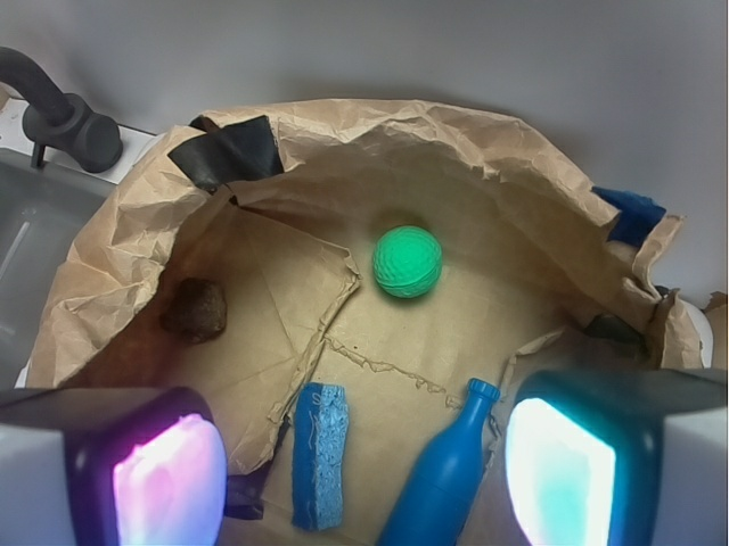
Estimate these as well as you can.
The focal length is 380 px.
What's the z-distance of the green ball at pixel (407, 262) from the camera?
20.1 cm
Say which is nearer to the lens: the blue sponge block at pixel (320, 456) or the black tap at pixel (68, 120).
the blue sponge block
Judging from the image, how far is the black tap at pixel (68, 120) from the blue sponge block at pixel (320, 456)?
26.9 cm
